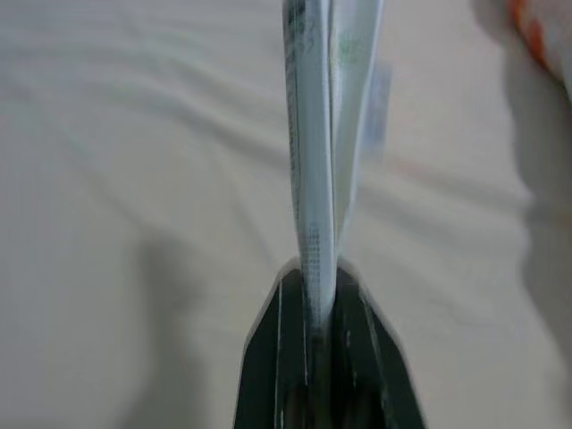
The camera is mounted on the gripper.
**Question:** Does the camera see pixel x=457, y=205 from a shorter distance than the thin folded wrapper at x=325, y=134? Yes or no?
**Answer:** No.

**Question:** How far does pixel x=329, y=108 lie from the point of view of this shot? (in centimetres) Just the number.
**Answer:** 7.7

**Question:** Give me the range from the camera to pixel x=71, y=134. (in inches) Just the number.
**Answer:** 11.5

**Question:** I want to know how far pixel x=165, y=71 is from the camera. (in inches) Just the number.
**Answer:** 13.6

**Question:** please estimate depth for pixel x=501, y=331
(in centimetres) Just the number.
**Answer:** 21.5

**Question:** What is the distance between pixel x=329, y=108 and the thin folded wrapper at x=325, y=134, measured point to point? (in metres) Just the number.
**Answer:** 0.006

